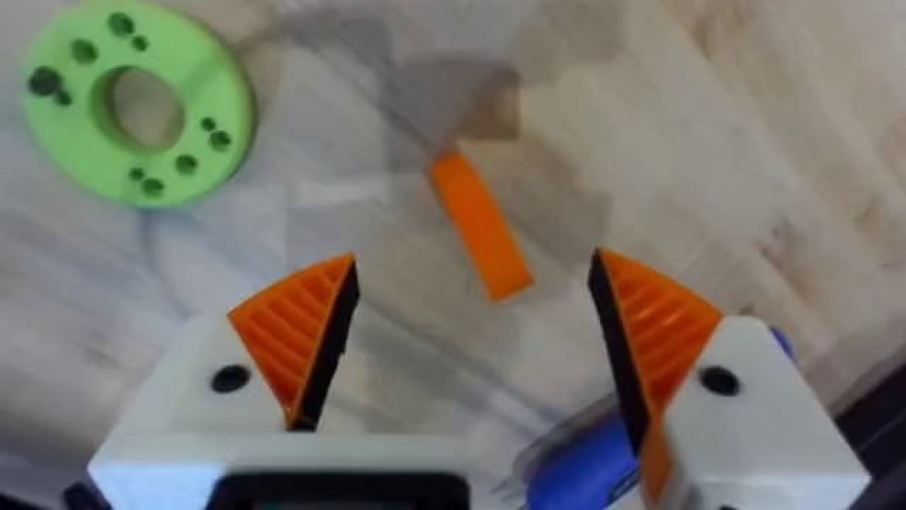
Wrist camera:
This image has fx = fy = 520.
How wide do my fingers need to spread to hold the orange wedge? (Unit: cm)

1.9 cm

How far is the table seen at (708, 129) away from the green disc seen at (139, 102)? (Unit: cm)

29.9 cm

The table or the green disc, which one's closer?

The green disc

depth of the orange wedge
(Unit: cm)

22.0 cm

